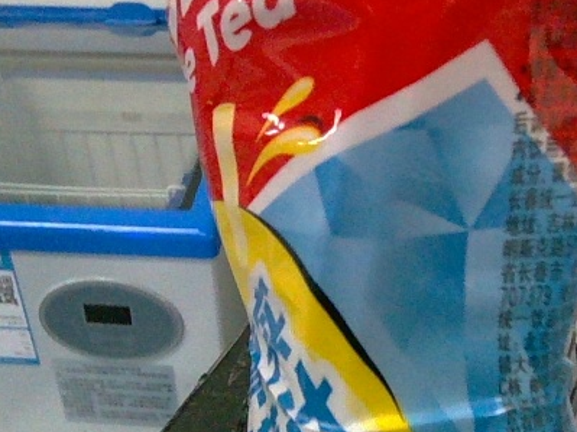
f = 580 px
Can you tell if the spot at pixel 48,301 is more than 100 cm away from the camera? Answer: No.
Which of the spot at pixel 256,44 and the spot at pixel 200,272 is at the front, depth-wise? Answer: spot at pixel 256,44
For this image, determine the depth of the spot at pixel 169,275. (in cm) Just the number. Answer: 46.3
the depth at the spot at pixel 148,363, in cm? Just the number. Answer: 51.2
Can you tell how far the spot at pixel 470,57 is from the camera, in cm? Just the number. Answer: 5.5
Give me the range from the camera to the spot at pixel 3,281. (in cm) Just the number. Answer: 48.3
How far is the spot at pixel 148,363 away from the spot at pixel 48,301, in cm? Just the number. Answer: 9.6
